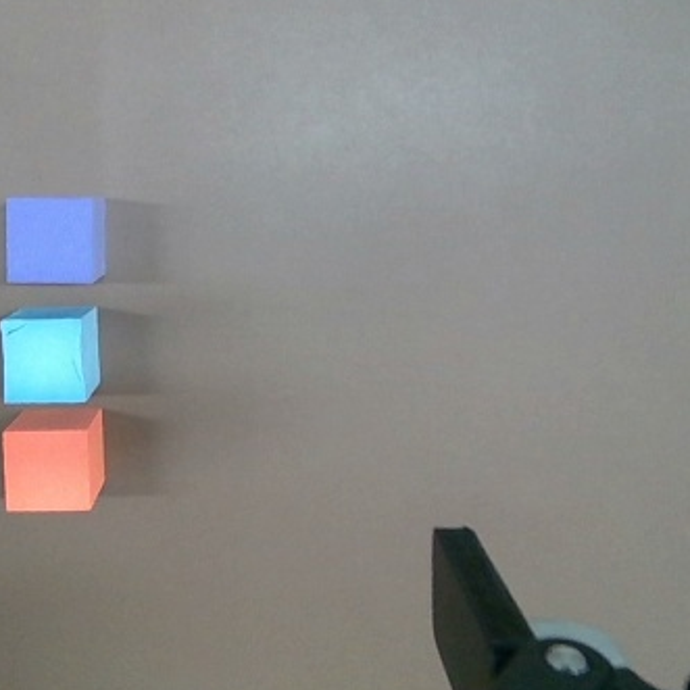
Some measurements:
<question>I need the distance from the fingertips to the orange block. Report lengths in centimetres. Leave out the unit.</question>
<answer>43.9</answer>
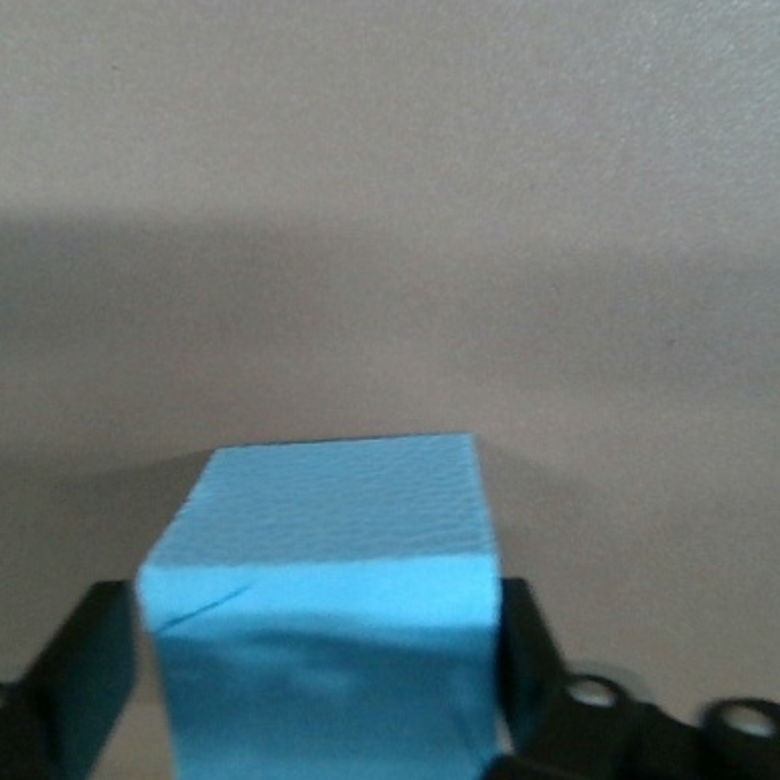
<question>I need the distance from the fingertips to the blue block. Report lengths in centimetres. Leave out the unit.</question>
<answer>4.6</answer>
